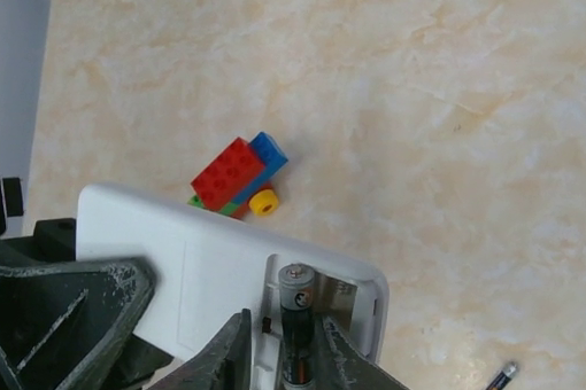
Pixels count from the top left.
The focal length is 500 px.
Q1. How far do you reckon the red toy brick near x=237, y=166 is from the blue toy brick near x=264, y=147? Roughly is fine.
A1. approximately 3 cm

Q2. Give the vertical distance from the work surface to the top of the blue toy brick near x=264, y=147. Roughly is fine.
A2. approximately 5 cm

